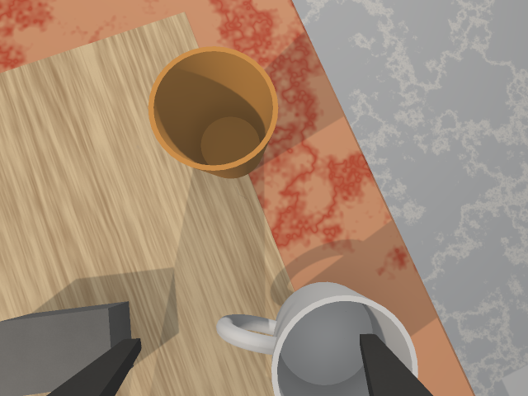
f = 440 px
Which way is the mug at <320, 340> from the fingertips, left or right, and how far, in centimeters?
2.9 to the right
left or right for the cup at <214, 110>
left
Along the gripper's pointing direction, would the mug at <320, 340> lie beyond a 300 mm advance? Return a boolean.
False
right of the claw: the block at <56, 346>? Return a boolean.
False
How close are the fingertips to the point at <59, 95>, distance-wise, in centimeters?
29.0
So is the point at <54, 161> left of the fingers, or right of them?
left
